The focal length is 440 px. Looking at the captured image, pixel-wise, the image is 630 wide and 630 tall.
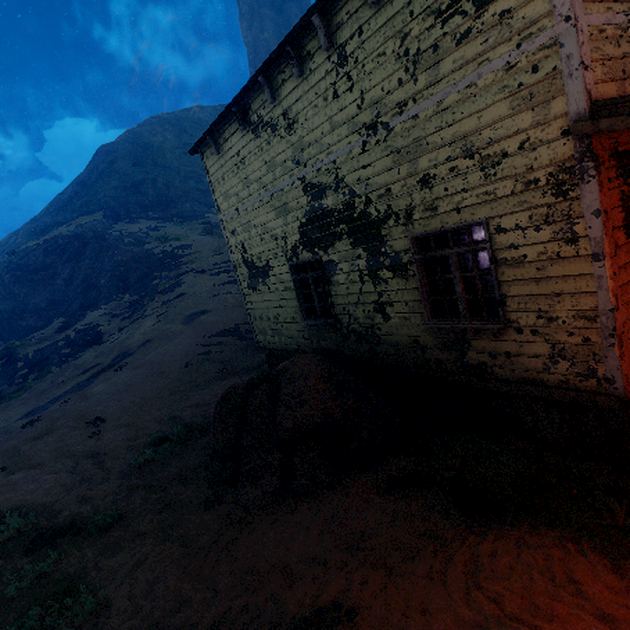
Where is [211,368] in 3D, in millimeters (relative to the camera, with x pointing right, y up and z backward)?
(-4043, -2077, -16795)

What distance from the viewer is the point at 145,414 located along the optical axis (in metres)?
13.3

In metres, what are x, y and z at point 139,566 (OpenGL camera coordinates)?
(-2.51, -3.59, -5.93)

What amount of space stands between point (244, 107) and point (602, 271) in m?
8.08

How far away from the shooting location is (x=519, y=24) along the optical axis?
5188 millimetres

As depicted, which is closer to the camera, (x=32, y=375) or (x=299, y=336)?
(x=299, y=336)

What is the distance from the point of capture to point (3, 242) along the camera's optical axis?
5530 cm

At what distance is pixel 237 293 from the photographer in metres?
23.9

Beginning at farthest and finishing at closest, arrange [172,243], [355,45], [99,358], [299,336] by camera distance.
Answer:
[172,243]
[99,358]
[299,336]
[355,45]

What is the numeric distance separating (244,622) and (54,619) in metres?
2.67

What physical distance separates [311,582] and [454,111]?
20.0 feet

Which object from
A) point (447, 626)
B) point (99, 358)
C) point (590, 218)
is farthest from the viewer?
point (99, 358)

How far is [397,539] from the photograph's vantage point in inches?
211

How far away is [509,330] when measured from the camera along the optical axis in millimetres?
6382

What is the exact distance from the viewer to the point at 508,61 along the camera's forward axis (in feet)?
17.7

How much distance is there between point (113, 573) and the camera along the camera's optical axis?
5.89m

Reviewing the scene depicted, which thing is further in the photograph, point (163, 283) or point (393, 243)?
point (163, 283)

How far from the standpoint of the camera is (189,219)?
40552 millimetres

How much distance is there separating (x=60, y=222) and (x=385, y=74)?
4910cm

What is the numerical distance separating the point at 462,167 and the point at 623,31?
6.46ft

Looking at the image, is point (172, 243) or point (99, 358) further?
point (172, 243)

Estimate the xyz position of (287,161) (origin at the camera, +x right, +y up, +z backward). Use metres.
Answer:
(-0.61, 3.20, -9.51)

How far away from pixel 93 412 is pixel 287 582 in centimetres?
1190
